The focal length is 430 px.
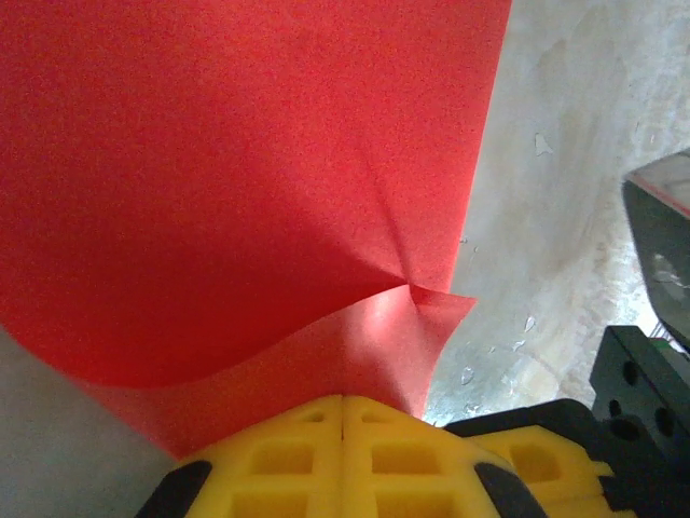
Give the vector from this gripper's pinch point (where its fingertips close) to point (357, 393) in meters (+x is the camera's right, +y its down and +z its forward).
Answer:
(0.004, -0.005, 0.002)

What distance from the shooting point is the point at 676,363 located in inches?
4.40

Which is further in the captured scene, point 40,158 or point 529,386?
point 529,386

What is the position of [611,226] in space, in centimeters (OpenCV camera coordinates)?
(14.4, -1.9, 22.1)

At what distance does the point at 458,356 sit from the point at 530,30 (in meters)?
0.094

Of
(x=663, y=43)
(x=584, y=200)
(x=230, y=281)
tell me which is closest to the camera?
(x=230, y=281)

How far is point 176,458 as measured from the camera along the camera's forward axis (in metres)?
0.068

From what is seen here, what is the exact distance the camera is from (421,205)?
94 millimetres

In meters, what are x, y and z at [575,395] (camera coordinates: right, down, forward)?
(0.148, 0.083, 0.263)

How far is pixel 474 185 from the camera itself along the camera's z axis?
112mm

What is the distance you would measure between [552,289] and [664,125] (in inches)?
6.09

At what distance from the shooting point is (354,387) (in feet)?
0.308

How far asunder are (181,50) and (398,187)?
4.8 cm

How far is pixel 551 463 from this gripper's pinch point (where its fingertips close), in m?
0.050

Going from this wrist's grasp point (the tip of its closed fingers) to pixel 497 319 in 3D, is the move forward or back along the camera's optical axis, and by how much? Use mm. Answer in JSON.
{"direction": "forward", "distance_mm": 52}

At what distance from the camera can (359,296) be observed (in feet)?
0.285

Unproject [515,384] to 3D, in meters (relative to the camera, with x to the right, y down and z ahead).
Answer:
(0.075, 0.051, 0.177)

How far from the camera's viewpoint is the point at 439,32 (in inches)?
3.31

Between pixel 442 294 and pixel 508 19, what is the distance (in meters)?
0.070

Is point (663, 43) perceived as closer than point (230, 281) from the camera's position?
No

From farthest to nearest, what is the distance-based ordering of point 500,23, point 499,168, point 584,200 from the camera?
point 584,200 > point 499,168 > point 500,23

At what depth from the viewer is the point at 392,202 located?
8.7cm

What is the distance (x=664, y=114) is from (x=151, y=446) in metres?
0.302

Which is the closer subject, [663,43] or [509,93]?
[509,93]

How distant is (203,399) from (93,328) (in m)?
0.022

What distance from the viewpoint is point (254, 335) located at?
71mm

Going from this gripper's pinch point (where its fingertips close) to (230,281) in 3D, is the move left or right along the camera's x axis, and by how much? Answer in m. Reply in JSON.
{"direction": "left", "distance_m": 0.017}
